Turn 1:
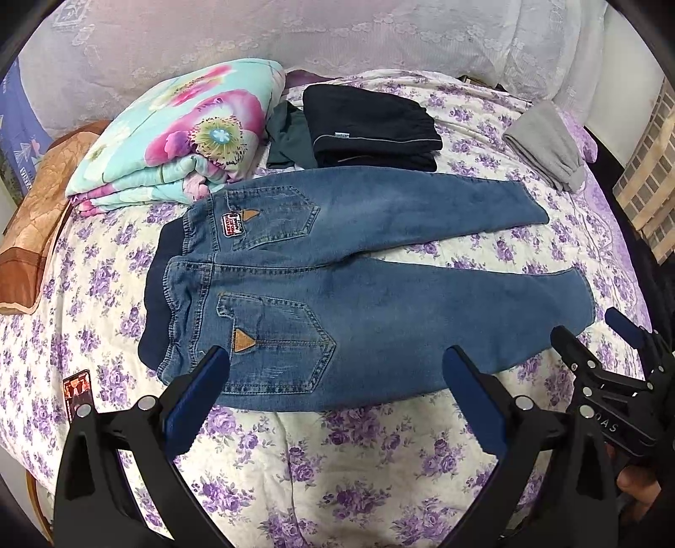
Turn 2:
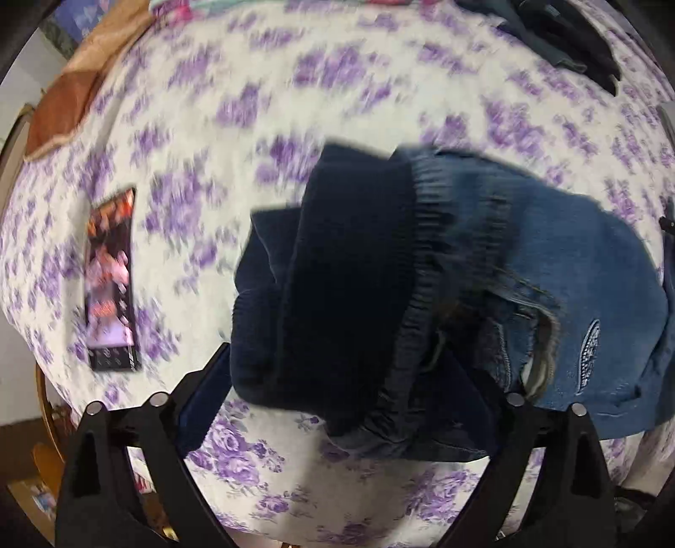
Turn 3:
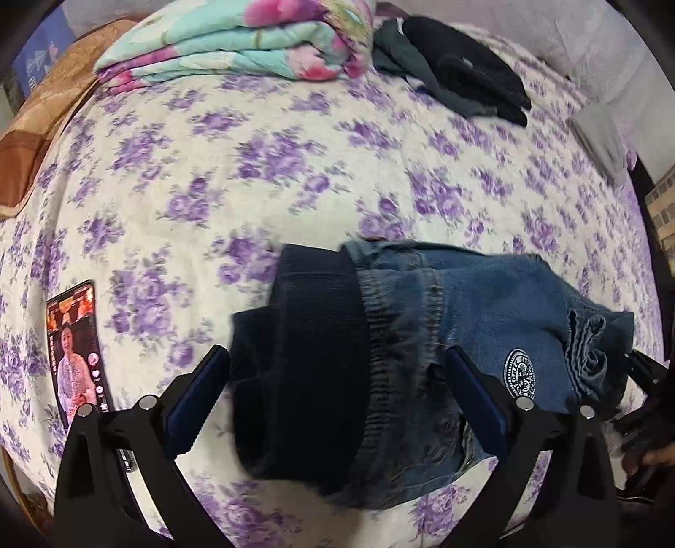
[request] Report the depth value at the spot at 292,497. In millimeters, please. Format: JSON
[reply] {"estimate_mm": 117}
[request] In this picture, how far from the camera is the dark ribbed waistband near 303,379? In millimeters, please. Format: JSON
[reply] {"estimate_mm": 101}
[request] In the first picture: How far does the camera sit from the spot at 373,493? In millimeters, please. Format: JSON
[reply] {"estimate_mm": 192}
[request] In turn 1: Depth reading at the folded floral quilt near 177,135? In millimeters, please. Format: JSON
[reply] {"estimate_mm": 285}
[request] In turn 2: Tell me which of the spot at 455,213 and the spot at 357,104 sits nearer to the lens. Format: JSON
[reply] {"estimate": "spot at 455,213"}
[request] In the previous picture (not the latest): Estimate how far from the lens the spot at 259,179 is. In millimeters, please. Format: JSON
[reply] {"estimate_mm": 149}
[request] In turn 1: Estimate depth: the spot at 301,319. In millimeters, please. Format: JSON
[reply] {"estimate_mm": 271}
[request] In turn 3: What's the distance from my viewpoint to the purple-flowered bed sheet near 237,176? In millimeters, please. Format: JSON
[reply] {"estimate_mm": 190}
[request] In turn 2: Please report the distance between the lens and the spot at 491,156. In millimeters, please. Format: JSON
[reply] {"estimate_mm": 139}
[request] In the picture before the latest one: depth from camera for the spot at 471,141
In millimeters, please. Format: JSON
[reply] {"estimate_mm": 140}
